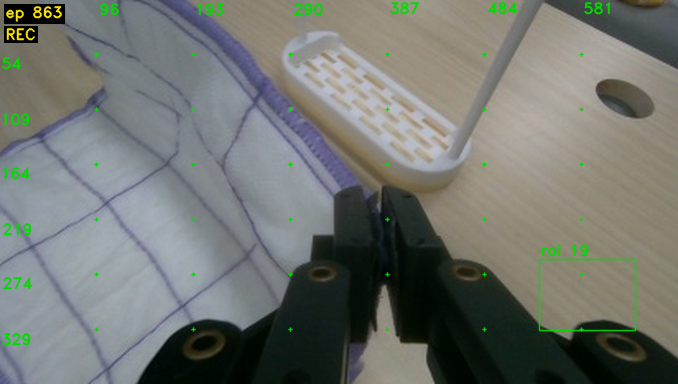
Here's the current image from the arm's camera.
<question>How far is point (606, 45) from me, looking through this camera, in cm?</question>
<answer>35.6 cm</answer>
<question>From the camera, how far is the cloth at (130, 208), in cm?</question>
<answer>22.8 cm</answer>
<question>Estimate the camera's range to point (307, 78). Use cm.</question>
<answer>26.8 cm</answer>
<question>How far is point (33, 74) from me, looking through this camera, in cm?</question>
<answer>28.5 cm</answer>
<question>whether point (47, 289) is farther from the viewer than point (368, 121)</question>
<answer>nope</answer>
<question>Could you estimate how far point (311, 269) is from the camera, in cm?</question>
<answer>6.9 cm</answer>
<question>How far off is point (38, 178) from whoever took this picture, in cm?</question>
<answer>23.5 cm</answer>
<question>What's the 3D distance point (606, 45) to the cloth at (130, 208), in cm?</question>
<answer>45.0 cm</answer>
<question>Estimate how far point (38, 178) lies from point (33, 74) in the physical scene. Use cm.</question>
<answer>10.9 cm</answer>
